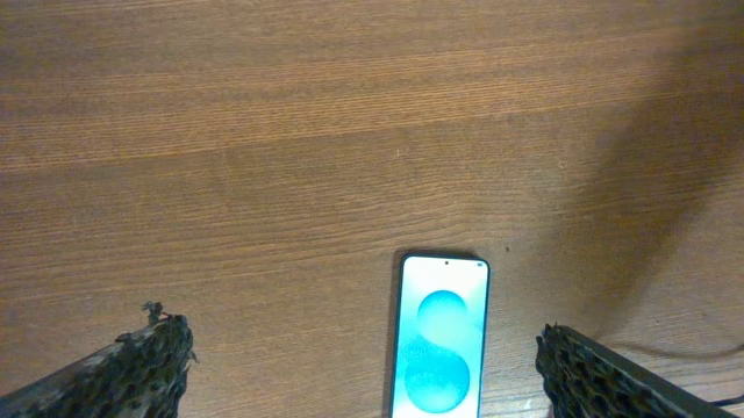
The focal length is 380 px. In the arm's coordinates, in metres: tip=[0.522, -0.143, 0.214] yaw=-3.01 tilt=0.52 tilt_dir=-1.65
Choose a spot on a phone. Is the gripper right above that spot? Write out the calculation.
Phone: pixel (443, 296)
Spot straight below the gripper: (338, 263)
Error right in the image ~ 0.088 m
Error up in the image ~ -0.027 m
Image right, in the arm's axes = (cos(yaw), sin(yaw)) = (cos(-3.01), sin(-3.01)) = (-0.991, -0.131)
Image up, in the arm's axes = (-sin(yaw), cos(yaw)) = (0.131, -0.991)
Move = error right * image right + error up * image up = 0.088 * (-0.991, -0.131) + (-0.027) * (0.131, -0.991) = (-0.091, 0.015) m
New position = tip + move = (0.522, -0.143) + (-0.091, 0.015) = (0.431, -0.128) m
Length of the move = sqrt((-0.091)**2 + 0.015**2) = 0.092 m
Lined up (within 0.02 m)? 0.092 >= 0.02, so no
